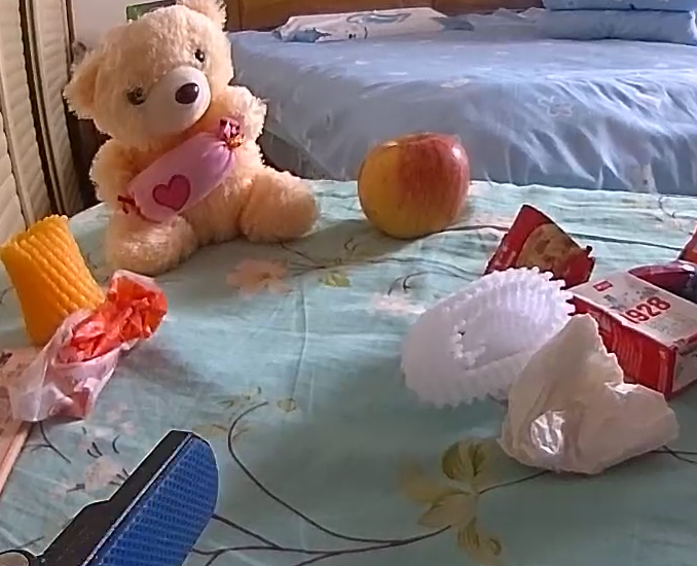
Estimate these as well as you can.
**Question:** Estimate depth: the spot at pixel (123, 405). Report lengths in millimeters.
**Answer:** That's 336 millimeters.

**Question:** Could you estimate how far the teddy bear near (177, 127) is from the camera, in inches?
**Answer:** Looks like 18.1 inches.

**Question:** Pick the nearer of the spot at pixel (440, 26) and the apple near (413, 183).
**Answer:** I'd say the apple near (413, 183).

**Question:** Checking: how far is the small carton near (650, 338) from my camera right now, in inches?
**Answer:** 11.3 inches.

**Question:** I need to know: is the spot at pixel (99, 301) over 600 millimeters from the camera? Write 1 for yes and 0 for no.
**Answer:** 0

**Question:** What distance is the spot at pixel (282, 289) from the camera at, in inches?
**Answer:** It's roughly 17.7 inches from the lens.

